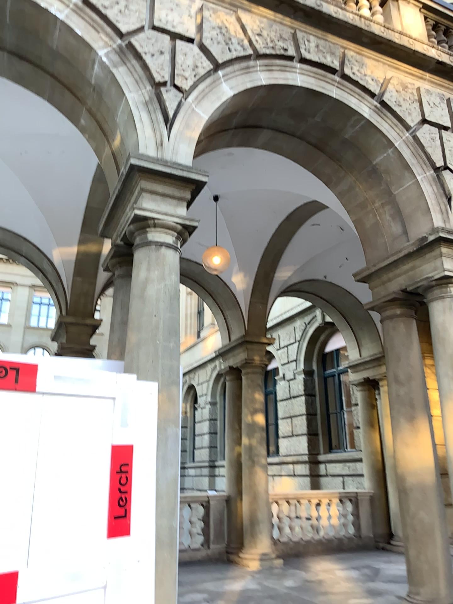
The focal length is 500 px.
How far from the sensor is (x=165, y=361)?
11.0 ft

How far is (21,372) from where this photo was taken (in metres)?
2.64

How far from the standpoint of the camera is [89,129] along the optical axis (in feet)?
15.6

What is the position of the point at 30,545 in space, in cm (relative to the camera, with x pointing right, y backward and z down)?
(-96, -247, 123)

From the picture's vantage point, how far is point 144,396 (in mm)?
3092

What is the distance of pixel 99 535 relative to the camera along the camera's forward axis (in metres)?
2.74

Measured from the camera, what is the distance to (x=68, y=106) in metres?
4.69

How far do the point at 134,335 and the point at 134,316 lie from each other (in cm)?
14

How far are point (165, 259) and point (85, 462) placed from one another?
151 centimetres

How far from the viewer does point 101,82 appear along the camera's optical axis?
4.11 metres

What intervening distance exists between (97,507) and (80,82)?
3.46 meters

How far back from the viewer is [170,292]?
3580 mm

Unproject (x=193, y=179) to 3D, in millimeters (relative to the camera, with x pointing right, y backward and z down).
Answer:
(-244, -3826, -886)

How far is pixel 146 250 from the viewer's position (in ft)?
12.4

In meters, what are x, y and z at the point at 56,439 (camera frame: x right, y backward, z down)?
(-0.91, -2.69, 0.77)
